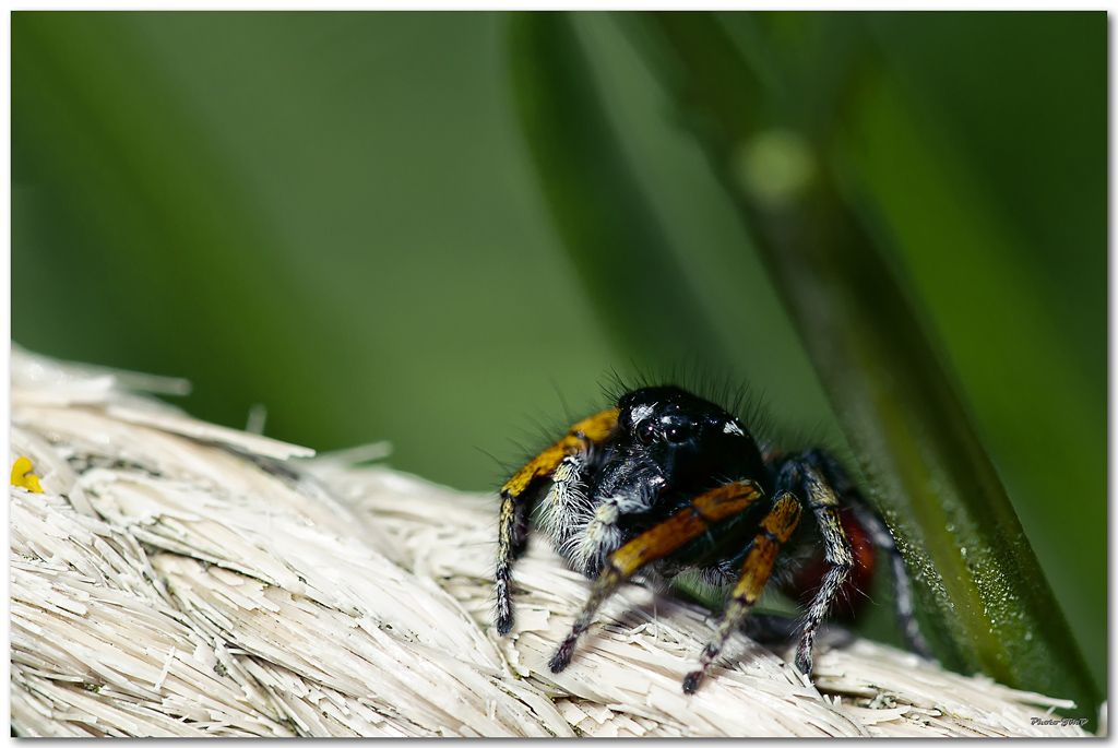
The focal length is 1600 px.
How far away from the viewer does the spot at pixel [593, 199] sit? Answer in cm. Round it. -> 5 centimetres.
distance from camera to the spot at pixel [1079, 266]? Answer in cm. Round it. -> 5 centimetres.
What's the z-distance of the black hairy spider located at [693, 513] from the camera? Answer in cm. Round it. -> 4 centimetres.
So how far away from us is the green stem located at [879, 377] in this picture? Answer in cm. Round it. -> 4 centimetres.
